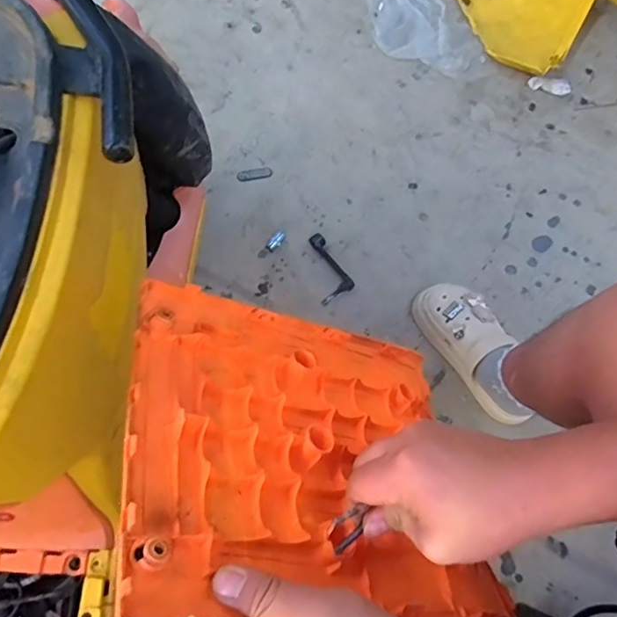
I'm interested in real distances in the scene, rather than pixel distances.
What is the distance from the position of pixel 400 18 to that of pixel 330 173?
448 millimetres

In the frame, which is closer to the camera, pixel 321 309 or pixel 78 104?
pixel 78 104

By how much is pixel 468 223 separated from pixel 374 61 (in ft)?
1.450

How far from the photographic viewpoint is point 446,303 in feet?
2.863

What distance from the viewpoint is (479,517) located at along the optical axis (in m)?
0.289

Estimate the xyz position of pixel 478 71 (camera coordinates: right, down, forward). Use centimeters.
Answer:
(37.5, -52.2, 111.3)

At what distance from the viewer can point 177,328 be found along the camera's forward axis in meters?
0.405

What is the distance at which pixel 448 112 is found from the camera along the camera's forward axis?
109.0cm

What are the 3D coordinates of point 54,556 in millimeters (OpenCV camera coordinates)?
(-265, 258, 547)

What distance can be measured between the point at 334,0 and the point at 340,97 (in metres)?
0.279

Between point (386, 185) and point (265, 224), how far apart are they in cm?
25.6

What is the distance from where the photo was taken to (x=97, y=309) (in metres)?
0.384

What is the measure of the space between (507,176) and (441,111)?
0.207 m

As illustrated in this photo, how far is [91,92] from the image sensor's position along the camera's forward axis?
33.3 cm

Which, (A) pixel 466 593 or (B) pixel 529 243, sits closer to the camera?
(A) pixel 466 593

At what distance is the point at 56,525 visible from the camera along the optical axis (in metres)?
0.538

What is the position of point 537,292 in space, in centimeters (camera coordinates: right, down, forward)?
(42.8, -3.1, 94.7)

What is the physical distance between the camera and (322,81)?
1115 mm

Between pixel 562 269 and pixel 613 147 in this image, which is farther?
pixel 613 147

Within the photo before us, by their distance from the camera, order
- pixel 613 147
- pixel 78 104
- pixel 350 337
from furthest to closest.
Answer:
pixel 613 147 → pixel 350 337 → pixel 78 104

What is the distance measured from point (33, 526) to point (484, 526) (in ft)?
1.512

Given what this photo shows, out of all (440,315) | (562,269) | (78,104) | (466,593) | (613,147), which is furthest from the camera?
(613,147)

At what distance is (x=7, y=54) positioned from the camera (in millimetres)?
324
